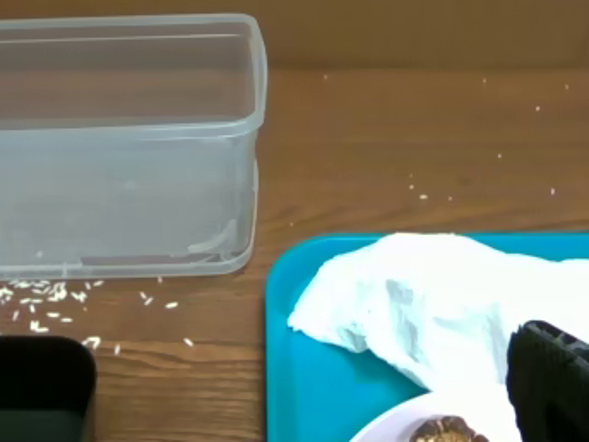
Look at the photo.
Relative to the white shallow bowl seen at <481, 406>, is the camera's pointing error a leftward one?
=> yes
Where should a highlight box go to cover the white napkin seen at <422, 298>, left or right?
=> right
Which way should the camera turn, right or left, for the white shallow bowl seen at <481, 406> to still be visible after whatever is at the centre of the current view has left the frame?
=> right
